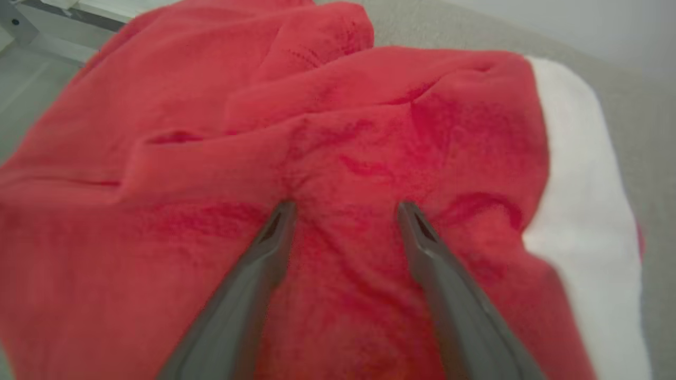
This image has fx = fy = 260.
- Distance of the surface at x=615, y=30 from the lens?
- 26.7 cm
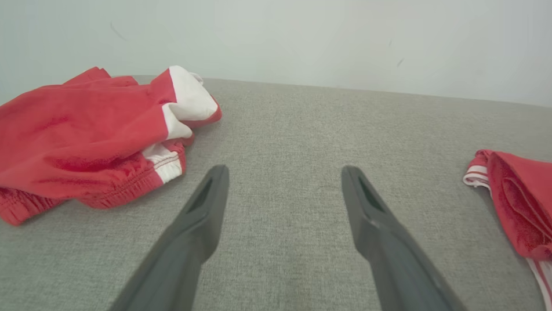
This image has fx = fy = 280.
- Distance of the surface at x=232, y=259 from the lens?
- 18.1 cm
